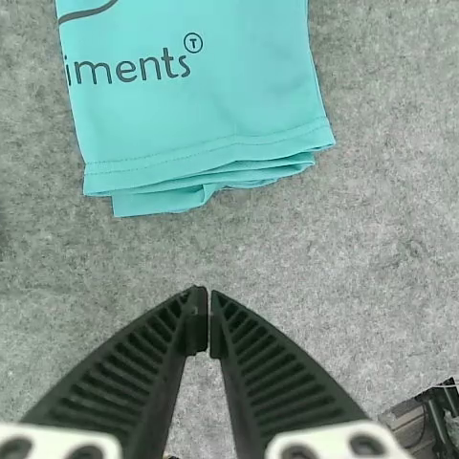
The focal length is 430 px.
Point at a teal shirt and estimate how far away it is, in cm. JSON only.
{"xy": [192, 95], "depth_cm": 25.6}
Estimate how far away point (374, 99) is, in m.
0.301
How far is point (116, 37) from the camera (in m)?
0.248
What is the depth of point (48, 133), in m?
0.261
